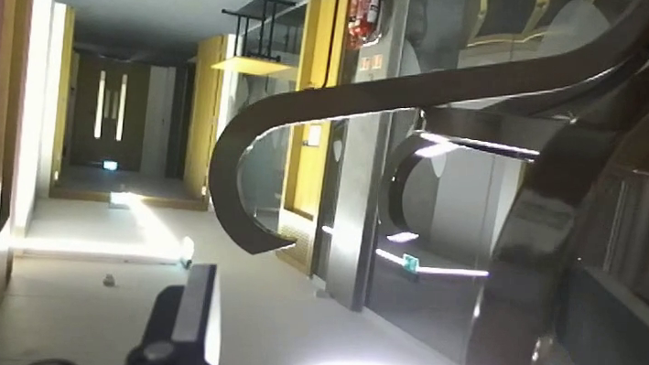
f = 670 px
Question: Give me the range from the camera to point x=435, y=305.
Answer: I'd say 191.8 inches.

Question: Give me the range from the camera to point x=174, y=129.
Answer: I'd say 308.3 inches.

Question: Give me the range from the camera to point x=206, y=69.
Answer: I'd say 303.8 inches.

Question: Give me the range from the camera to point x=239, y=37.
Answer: I'd say 292.0 inches.

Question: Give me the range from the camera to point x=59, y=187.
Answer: I'd say 292.0 inches.

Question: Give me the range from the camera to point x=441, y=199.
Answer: I'd say 200.4 inches.

